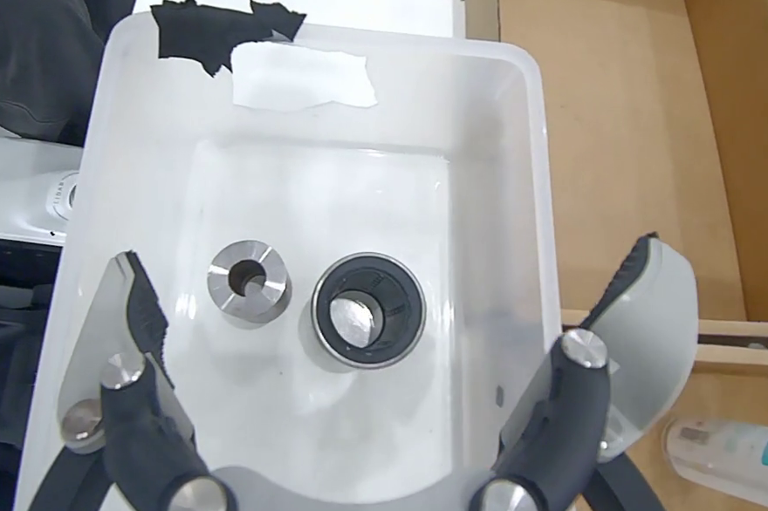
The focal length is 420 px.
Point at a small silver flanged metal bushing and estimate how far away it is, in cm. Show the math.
Location: (249, 279)
Edges: (214, 300), (284, 265)
Apparent span = √((284 − 214)² + (300 − 265)²) = 78 px
True span ≈ 3.7 cm
Distance from the camera = focal length × true span ÷ apparent span = 420 × 3.7 ÷ 78 = 19.9 cm
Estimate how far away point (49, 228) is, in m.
0.457
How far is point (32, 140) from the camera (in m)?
0.510
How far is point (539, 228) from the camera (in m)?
0.176
